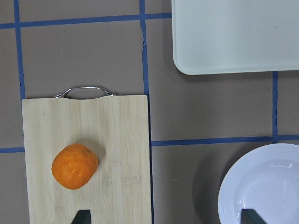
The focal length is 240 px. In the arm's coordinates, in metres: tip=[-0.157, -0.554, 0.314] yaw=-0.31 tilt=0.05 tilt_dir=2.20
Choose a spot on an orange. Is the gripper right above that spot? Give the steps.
Orange: pixel (75, 166)
Going straight down, the gripper lands at: (158, 144)
Error right in the image ≈ -0.143 m
Error up in the image ≈ -0.026 m
Image right, in the arm's axes = (cos(yaw), sin(yaw)) = (cos(-0.31), sin(-0.31)) = (0.952, -0.305)
Image up, in the arm's axes = (-sin(yaw), cos(yaw)) = (0.305, 0.952)
Move = error right × image right + error up × image up = -0.143 × (0.952, -0.305) + (-0.026) × (0.305, 0.952) = (-0.144, 0.019) m
New position = tip + move = (-0.157, -0.554) + (-0.144, 0.019) = (-0.301, -0.535) m
Distance to move = √((-0.144)² + 0.019²) = 0.145 m
Lined up (within 0.02 m)? 0.145 ≥ 0.02, so no
